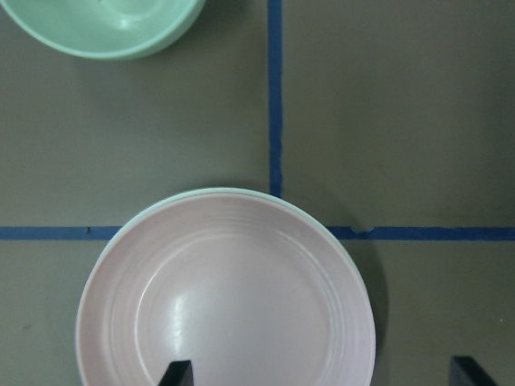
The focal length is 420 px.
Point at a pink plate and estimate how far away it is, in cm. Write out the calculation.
Location: (224, 279)
Opposite edges: (79, 310), (370, 310)
Size in the image = 370 - 79 = 291 px
Physical size ≈ 20.4 cm
Distance from the camera = focal length × physical size / size in the image = 420 × 20.4 / 291 = 29.4 cm
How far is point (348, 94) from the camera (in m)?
0.311
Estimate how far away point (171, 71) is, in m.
0.310
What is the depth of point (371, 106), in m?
0.311
